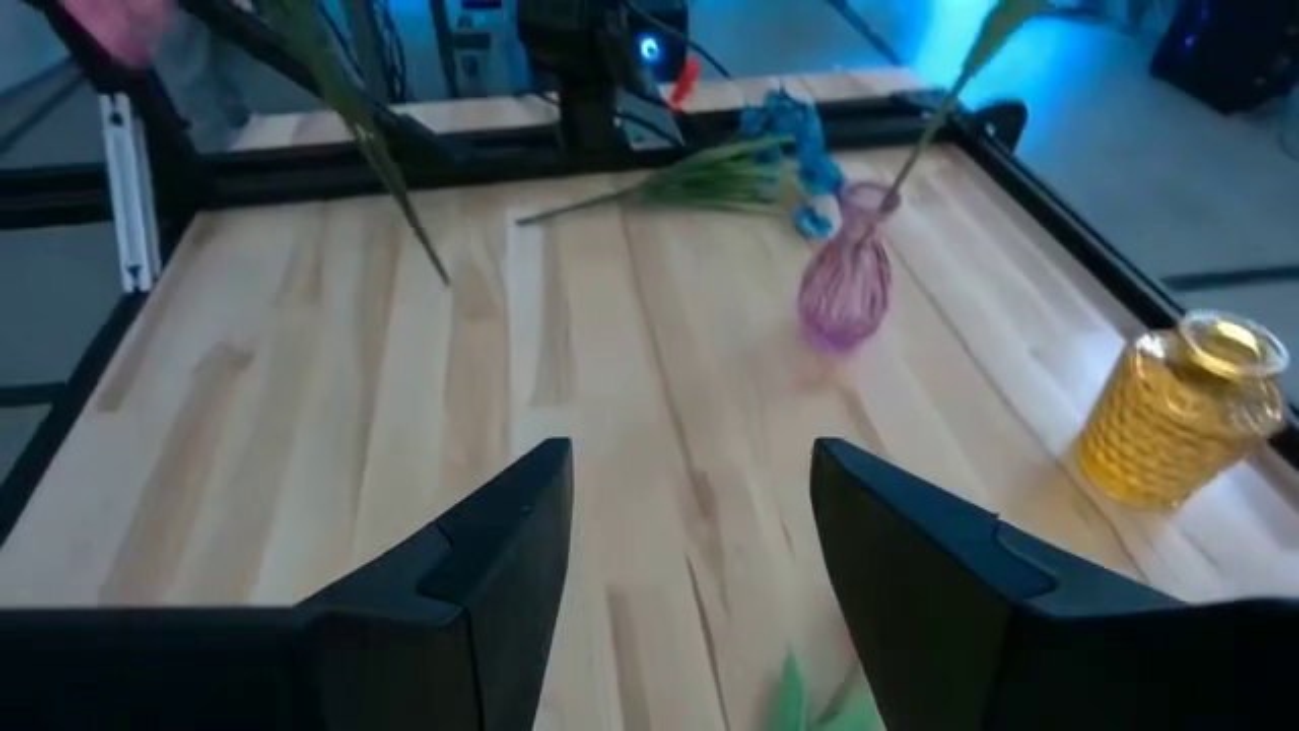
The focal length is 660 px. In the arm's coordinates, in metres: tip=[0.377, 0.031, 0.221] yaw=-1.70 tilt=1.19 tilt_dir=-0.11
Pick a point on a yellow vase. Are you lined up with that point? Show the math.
Yellow vase: pixel (1188, 409)
Spot straight below the gripper: below the image
Error right in the image ≈ 0.246 m
Error up in the image ≈ 0.149 m
Image right, in the arm's axes = (cos(yaw), sin(yaw)) = (cos(-1.70), sin(-1.70)) = (-0.129, -0.992)
Image up, in the arm's axes = (-sin(yaw), cos(yaw)) = (0.992, -0.129)
Move = error right · image right + error up · image up = 0.246 · (-0.129, -0.992) + 0.149 · (0.992, -0.129) = (0.116, -0.263) m
Target = tip + move = (0.377, 0.031) + (0.116, -0.263) = (0.493, -0.232) m
Length of the move = √(0.116² + (-0.263)²) = 0.287 m
Lined up (within 0.02 m)? 0.287 ≥ 0.02, so no
